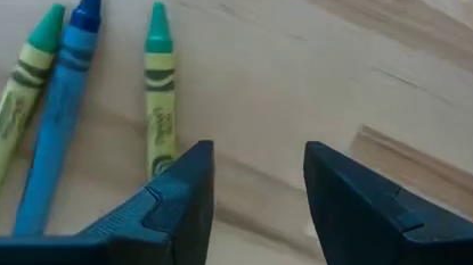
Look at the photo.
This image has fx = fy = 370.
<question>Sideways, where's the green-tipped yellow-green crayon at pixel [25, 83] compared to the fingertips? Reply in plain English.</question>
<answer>From here, 3 inches to the left.</answer>
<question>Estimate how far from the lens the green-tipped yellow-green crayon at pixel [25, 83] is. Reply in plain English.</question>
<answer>Approximately 4 inches.</answer>
